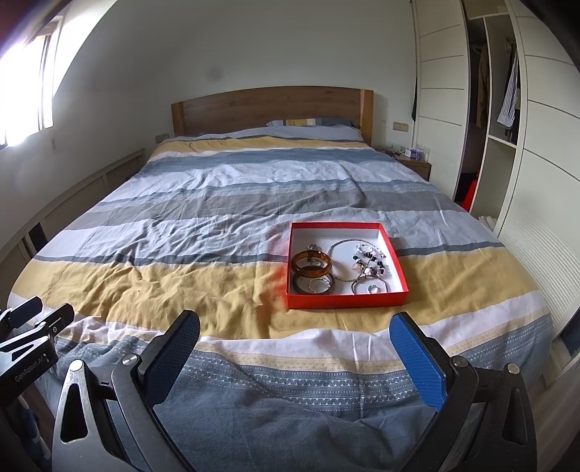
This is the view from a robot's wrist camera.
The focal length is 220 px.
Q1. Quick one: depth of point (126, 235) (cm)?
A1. 52.4cm

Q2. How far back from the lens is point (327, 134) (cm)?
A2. 155.5cm

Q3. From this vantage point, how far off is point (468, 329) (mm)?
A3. 272mm

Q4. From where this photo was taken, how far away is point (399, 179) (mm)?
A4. 839mm

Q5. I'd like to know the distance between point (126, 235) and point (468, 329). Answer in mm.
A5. 849mm

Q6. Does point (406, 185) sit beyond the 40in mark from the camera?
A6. nope

